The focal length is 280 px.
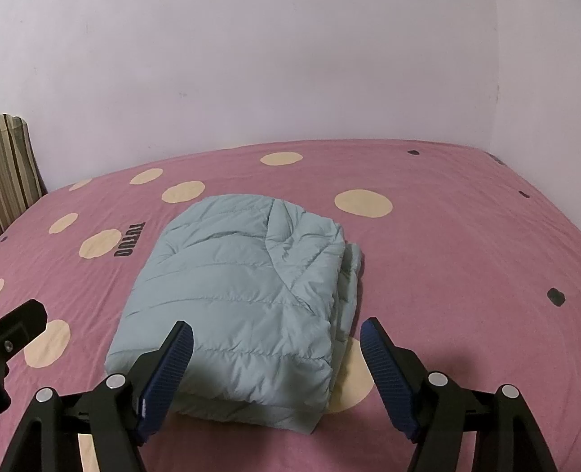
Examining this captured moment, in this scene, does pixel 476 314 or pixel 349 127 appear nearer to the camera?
pixel 476 314

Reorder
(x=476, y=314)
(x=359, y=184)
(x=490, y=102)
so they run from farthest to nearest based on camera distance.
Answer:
1. (x=490, y=102)
2. (x=359, y=184)
3. (x=476, y=314)

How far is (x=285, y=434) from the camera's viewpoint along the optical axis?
7.66 inches

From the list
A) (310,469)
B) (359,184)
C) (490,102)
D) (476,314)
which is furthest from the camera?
(490,102)

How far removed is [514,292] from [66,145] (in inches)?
53.81

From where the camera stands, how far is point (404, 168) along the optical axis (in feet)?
2.04

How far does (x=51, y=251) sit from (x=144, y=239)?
0.28 m

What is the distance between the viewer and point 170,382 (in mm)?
82

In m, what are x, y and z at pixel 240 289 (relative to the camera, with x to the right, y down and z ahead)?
(-0.044, 0.047, 0.238)

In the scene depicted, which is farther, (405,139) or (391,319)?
(405,139)

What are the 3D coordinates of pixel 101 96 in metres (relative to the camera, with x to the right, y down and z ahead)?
(-0.638, -0.498, 0.692)

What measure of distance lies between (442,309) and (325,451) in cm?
21.5

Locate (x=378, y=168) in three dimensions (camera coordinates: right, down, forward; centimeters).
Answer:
(21.0, -16.2, 62.3)

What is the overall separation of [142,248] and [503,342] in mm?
576

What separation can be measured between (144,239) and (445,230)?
0.55 meters

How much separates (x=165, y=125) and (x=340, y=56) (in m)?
0.59

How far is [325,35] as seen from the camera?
0.64 m

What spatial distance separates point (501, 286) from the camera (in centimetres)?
30.7

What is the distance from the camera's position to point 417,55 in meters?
0.65

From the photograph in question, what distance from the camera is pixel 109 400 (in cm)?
5.8

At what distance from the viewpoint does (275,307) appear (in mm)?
227

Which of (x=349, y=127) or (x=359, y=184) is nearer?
(x=359, y=184)

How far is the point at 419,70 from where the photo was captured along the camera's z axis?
26.62 inches
